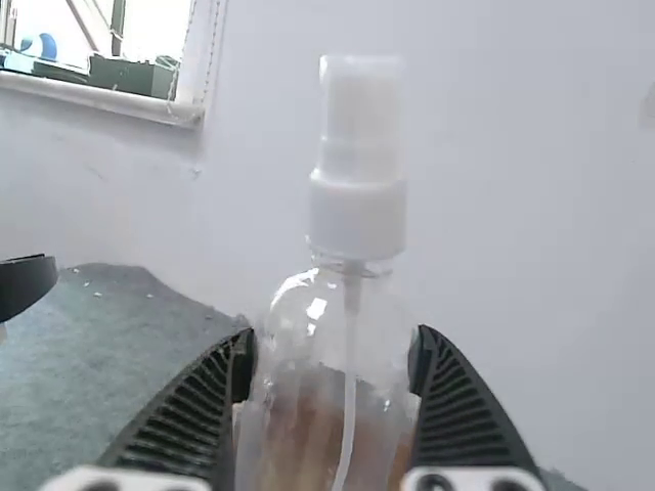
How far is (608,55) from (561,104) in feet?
0.183

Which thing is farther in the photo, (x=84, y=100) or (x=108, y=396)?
(x=84, y=100)

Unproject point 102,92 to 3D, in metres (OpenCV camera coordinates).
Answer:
(-0.387, -0.265, 0.818)

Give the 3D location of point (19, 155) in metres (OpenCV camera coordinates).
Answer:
(-0.653, -0.188, 1.001)

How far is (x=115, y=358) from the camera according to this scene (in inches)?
20.04

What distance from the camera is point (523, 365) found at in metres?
0.487

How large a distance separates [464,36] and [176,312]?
1.623 feet

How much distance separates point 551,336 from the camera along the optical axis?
1.550 feet

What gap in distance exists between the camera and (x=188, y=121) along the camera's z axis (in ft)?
2.346

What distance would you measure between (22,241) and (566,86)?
3.544 ft

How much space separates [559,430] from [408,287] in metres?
0.209

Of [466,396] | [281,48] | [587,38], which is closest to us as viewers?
[466,396]

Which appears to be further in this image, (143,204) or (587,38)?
(143,204)

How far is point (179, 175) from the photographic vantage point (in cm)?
73.7

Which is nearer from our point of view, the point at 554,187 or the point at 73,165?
the point at 554,187

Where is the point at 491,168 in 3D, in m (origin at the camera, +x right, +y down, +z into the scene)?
(0.177, -0.079, 0.488)

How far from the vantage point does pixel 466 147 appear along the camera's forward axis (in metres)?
0.498

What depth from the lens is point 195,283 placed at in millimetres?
737

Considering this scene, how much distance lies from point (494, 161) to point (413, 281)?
0.159 metres

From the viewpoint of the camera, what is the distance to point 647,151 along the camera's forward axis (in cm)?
42.1

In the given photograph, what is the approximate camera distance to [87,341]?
534 millimetres

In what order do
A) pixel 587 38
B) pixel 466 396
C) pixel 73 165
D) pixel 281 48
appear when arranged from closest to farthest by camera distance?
pixel 466 396, pixel 587 38, pixel 281 48, pixel 73 165

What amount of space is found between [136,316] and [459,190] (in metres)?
0.433
